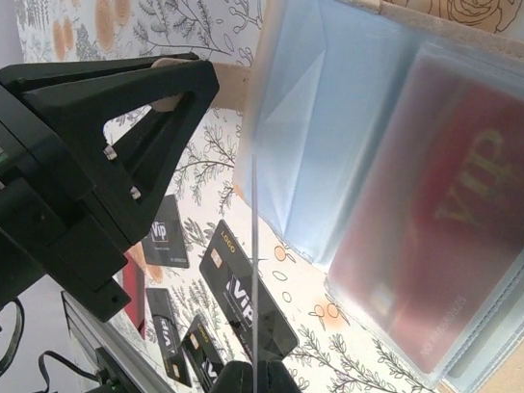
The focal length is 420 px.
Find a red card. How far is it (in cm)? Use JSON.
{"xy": [481, 161], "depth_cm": 11.4}
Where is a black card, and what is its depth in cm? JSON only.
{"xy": [225, 269], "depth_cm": 25.5}
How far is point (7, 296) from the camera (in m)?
0.148
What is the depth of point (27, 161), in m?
0.114
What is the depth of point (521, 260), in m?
0.115
